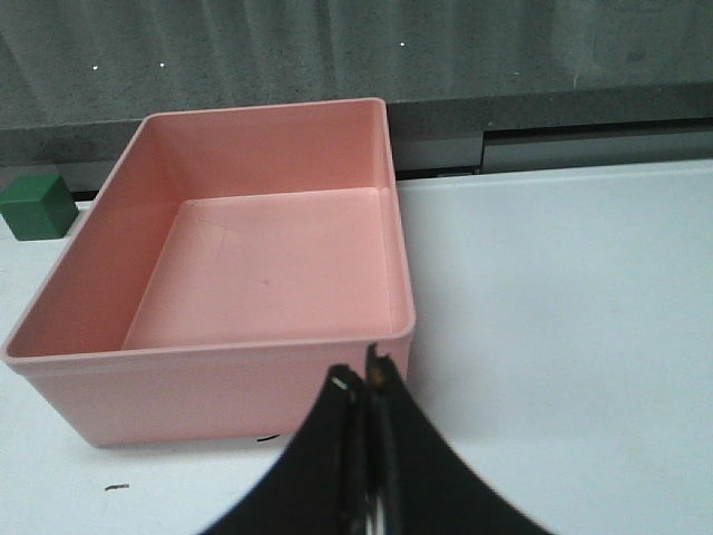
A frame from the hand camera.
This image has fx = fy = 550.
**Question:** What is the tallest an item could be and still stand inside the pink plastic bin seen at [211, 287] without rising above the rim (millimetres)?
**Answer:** 98

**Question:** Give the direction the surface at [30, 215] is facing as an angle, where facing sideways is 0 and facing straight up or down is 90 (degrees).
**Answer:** 1

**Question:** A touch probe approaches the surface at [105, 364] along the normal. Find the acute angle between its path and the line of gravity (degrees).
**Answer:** 88

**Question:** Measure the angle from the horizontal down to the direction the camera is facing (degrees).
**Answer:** 41

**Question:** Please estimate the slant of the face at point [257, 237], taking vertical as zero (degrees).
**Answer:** 90

